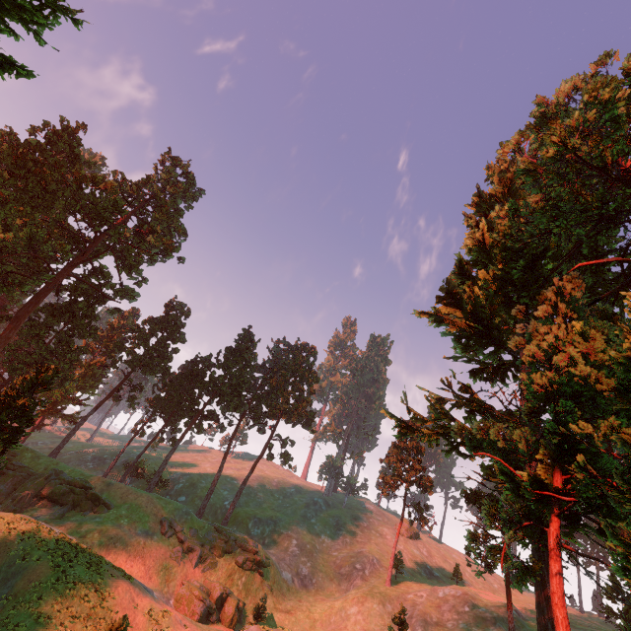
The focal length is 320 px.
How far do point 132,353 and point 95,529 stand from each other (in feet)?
84.1

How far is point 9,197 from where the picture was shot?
32594mm

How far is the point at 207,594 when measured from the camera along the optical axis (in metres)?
34.5

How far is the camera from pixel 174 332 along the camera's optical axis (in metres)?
55.8

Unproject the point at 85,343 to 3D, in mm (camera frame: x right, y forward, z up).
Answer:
(-44032, 60344, -5374)

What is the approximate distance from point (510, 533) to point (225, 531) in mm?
37353

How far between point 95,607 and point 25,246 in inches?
1298

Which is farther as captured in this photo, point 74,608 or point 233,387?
point 233,387

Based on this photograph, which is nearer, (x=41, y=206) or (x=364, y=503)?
(x=41, y=206)

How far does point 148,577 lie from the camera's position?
32688mm

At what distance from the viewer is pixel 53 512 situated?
34.3m

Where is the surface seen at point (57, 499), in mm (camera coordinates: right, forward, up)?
(-28857, 35312, -20581)

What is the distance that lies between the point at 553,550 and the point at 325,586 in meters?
41.3

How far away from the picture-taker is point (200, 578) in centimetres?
3675

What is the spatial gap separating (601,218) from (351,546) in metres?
60.0

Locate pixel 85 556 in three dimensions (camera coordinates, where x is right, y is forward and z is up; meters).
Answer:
(-19.14, 26.23, -20.04)

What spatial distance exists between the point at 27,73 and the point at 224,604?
4634cm

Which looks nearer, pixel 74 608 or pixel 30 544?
pixel 74 608

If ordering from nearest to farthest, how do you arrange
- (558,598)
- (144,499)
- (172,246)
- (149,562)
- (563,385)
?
(558,598), (563,385), (149,562), (144,499), (172,246)

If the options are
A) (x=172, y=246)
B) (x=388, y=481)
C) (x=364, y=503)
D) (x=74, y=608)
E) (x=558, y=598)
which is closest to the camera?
(x=558, y=598)

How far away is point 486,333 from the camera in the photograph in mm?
31922

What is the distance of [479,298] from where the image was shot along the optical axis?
30.3 metres

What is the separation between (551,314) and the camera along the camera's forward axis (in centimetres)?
2386
